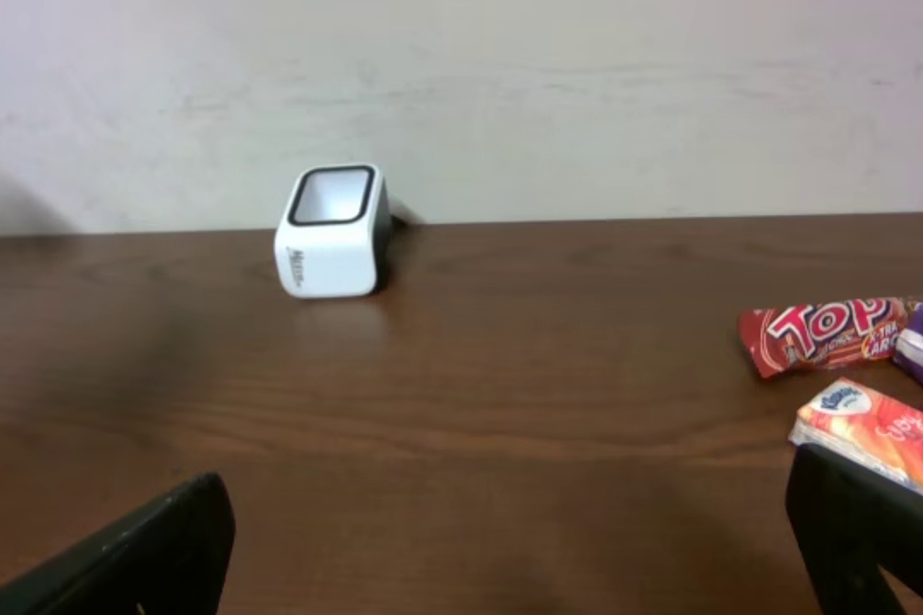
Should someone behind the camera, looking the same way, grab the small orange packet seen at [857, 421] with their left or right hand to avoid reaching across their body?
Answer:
Right
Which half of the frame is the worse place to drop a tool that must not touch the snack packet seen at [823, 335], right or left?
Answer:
Right
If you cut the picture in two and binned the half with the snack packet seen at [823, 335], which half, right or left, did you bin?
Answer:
Right
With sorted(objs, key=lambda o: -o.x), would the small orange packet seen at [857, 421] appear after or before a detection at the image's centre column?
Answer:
Before
